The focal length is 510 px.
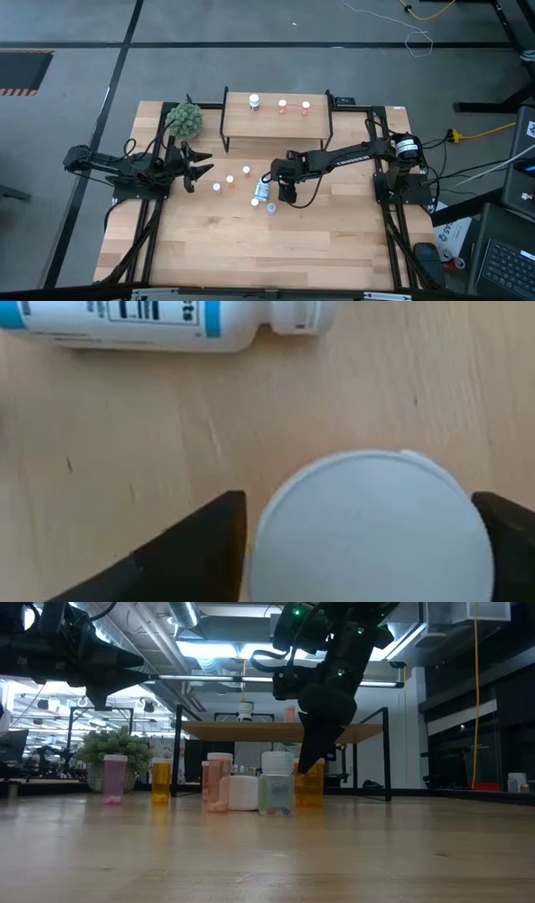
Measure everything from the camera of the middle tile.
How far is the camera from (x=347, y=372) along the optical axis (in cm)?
15.5

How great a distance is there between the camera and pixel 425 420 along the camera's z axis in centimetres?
15.5

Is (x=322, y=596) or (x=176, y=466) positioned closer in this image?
(x=322, y=596)

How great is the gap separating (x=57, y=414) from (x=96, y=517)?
32 millimetres

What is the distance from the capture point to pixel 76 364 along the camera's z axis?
6.10 inches

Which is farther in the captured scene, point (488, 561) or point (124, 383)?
point (124, 383)

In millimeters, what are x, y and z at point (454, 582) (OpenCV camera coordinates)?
(33, 23, 89)

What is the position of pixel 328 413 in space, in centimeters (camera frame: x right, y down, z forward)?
(1.9, -1.2, 15.5)

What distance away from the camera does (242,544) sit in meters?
0.11

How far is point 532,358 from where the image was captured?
15.5cm

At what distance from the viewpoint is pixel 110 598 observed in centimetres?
6.7

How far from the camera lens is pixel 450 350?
0.509 ft

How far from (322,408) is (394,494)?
0.07 m

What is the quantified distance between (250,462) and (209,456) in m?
0.01

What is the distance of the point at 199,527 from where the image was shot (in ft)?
0.30

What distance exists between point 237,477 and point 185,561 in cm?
7.7

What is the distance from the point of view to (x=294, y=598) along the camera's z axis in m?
0.09

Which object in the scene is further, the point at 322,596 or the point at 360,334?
the point at 360,334

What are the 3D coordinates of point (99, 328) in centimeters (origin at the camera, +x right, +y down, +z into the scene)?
(-3.9, -2.9, 12.2)

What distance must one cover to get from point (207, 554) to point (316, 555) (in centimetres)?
1.9
